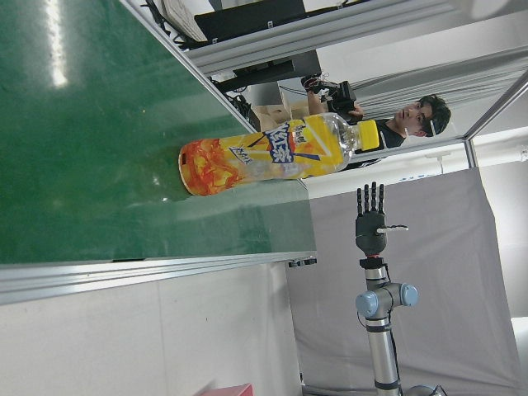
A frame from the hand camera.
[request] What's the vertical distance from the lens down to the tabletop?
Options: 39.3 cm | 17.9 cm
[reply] 17.9 cm
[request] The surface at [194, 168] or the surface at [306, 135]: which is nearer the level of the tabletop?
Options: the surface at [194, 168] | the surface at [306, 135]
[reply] the surface at [194, 168]
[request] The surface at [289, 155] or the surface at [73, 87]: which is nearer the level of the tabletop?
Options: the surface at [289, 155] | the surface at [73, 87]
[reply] the surface at [73, 87]
